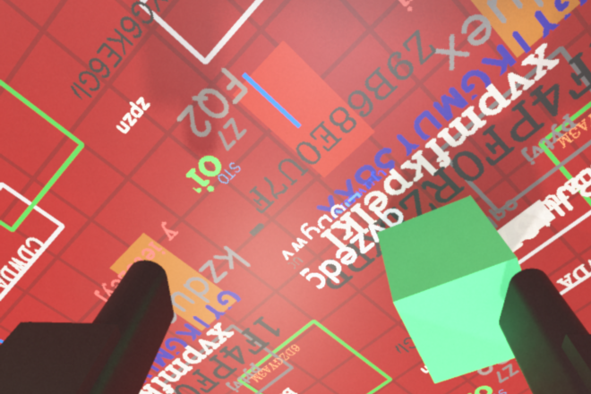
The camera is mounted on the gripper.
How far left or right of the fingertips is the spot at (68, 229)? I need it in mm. left 99 millimetres
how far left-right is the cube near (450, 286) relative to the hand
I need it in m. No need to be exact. right 0.03 metres
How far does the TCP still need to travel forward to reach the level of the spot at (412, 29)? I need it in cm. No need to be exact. 5 centimetres
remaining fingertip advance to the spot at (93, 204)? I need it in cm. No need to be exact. 4 centimetres
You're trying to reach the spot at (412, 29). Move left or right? right
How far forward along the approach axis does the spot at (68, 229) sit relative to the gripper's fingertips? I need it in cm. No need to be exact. 4 centimetres
